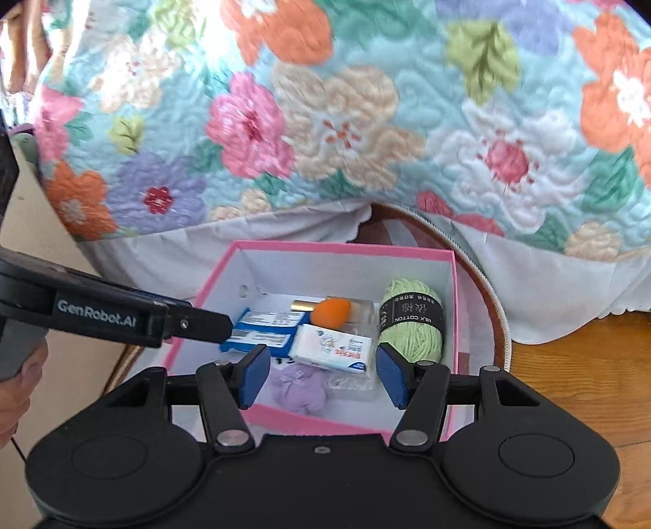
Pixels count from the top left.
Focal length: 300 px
From where the picture was taken, the pink box at (455, 326) is about 0.256m away.
From where the picture was taken, the point at (303, 400) is about 0.308m away.
From the viewpoint of this photo, the point at (273, 31) is 0.195m away.
The photo places the point at (106, 175) at a depth of 0.335m.
In camera coordinates, the point at (338, 489) has a depth of 0.044m.
The actual distance between the pink box at (455, 326) and the point at (303, 400) is close to 0.173m.
The point at (381, 37) sits 0.171m from the camera.
